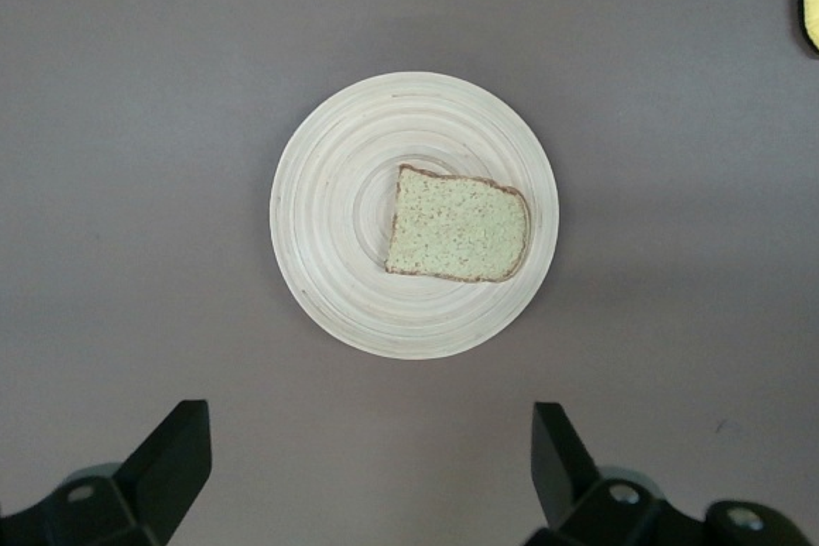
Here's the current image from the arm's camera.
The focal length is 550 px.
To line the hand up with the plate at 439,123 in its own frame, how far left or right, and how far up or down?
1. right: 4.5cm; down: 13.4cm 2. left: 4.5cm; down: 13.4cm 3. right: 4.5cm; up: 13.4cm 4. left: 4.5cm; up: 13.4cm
3
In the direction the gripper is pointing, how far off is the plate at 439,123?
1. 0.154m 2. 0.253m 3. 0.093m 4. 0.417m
4
